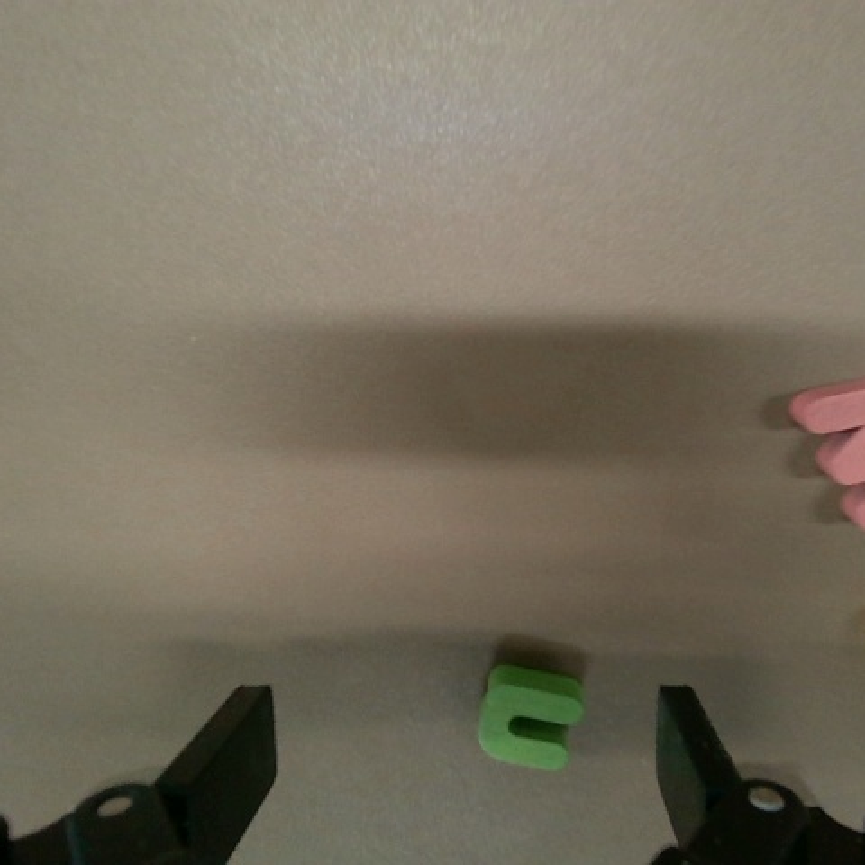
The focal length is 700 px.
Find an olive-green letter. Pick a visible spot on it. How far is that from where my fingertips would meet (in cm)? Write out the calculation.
Where the fingertips would meet: at (466, 704), depth ≈ 16.4 cm
Olive-green letter: at (530, 714), depth ≈ 17.0 cm
Ahead = object depth − fingertip depth = 17.0 − 16.4 = 0.6 cm
Right of the fingertips ≈ 1.5 cm
Down from the fingertips ≈ 0.5 cm
Distance = √(ahead² + right² + down²) = √(0.6² + 1.5² + 0.5²) = 1.7 cm
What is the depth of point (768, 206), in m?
0.143
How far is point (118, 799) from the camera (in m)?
0.106
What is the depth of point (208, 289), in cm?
14.8
